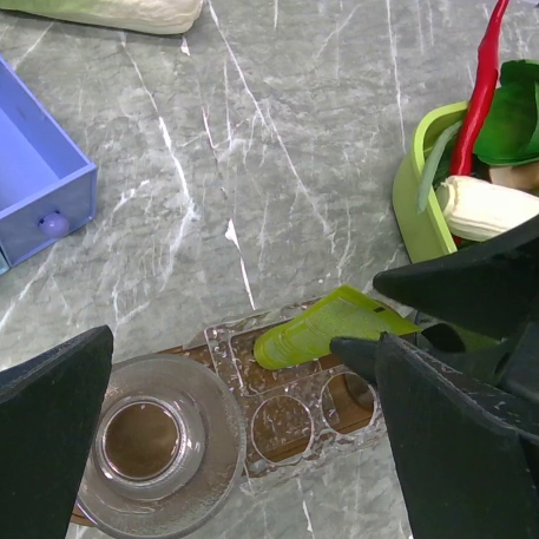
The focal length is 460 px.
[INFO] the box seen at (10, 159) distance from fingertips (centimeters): 30.3
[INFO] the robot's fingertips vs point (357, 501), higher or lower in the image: higher
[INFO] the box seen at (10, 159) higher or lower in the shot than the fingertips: higher
